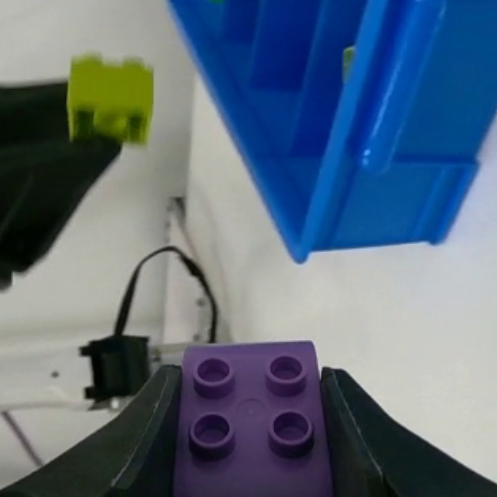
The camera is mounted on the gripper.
An arrow in the image starts at the purple brick at column 252, row 472 and ends at the yellow-green lego at column 108, row 92. Ignoring vertical movement, which way does it point, right or left? Answer: left
Should I tell a person facing the camera to turn to their left from the yellow-green lego at column 108, row 92 to find the purple brick at column 252, row 472? Answer: yes
Suppose someone stood far beyond both objects, looking straight back toward the camera. Which would be nearer to them, the purple brick at column 252, row 472 or the yellow-green lego at column 108, row 92? Answer: the yellow-green lego
Consider two claims. First: the purple brick at column 252, row 472 is farther from the lens than the yellow-green lego at column 108, row 92. Second: the yellow-green lego at column 108, row 92 is farther from the lens than the purple brick at column 252, row 472. Which one is correct, the first claim or the second claim? Answer: the second claim
